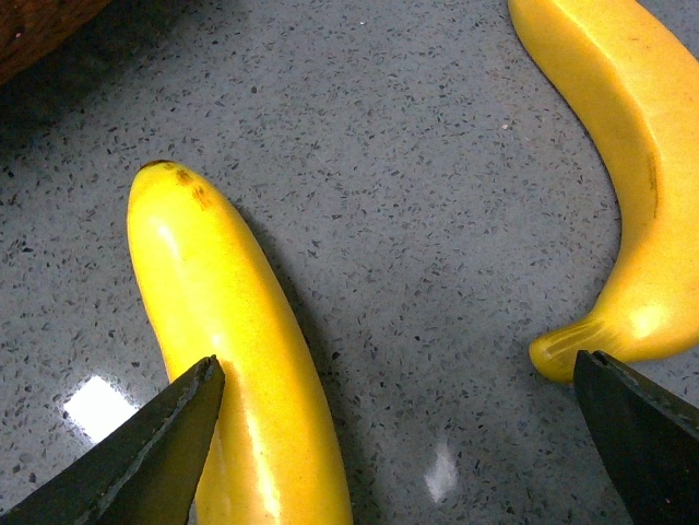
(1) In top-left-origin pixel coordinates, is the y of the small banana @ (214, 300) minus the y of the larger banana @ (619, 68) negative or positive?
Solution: positive
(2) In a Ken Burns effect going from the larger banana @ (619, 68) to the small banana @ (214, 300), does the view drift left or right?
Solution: left
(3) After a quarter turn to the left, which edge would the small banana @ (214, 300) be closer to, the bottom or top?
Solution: bottom
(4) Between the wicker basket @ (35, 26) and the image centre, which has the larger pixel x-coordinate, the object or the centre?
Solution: the centre
